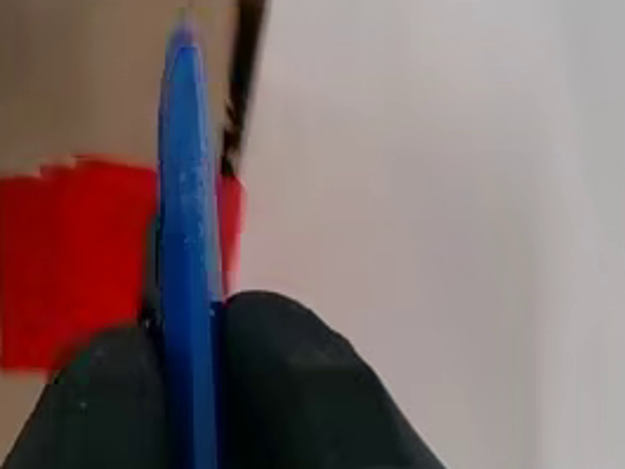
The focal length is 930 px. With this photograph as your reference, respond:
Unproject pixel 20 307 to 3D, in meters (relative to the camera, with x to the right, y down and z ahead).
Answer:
(-0.058, 0.014, 0.176)

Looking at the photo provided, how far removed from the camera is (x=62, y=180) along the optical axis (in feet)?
0.600

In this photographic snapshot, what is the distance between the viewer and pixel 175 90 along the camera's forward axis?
113 mm

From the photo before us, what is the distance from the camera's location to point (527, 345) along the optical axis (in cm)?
26.4

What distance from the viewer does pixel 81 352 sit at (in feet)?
0.266

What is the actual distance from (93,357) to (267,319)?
0.053ft

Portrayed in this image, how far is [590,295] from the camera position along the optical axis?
26.9cm

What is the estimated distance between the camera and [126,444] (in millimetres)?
66

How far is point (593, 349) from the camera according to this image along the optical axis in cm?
26.4

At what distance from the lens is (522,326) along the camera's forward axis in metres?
0.266

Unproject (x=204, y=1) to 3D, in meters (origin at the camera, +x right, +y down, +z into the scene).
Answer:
(-0.023, -0.050, 0.198)

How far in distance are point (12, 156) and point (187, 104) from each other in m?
0.088

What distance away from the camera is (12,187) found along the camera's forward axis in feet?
0.598

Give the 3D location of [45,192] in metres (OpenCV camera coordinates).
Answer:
(-0.054, -0.009, 0.182)
